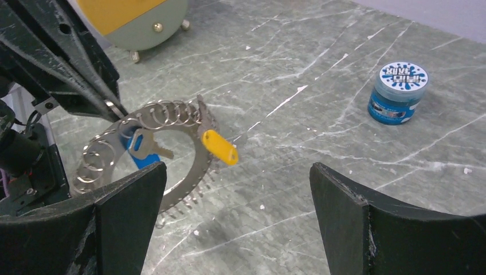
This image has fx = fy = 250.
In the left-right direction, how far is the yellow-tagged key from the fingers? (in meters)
left 0.020 metres

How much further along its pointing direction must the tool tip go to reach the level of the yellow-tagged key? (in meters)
0.052 metres

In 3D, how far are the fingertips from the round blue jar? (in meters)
0.300 metres

